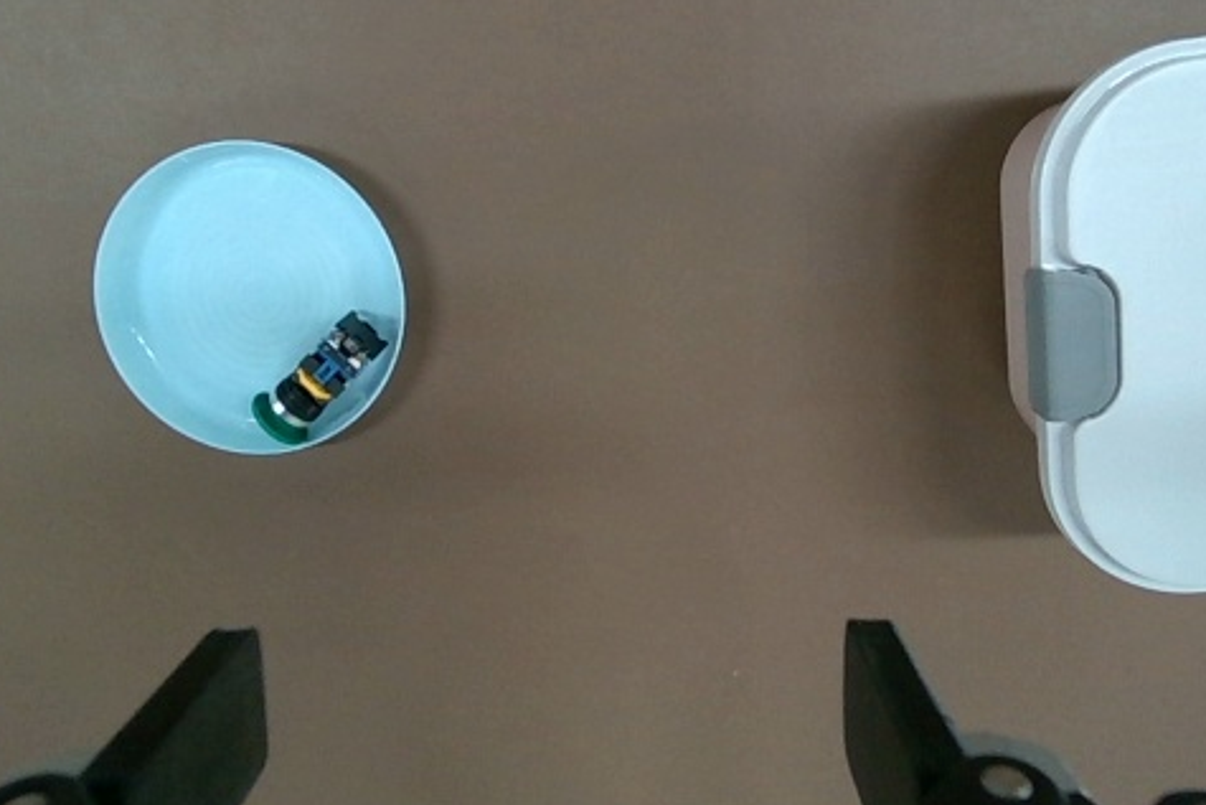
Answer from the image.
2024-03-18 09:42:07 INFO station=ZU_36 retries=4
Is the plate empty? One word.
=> No
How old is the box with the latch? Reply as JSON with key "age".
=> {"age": "can't tell from the photo"}
What's the z-distance of the pale blue dish @ (206, 262) from the camera?
=> 58.3 cm.
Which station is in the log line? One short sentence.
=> The station is ZU_36.
Is the pale blue dish @ (206, 262) more than 10 cm wide, edge to edge?
=> Yes.
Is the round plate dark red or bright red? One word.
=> Blue
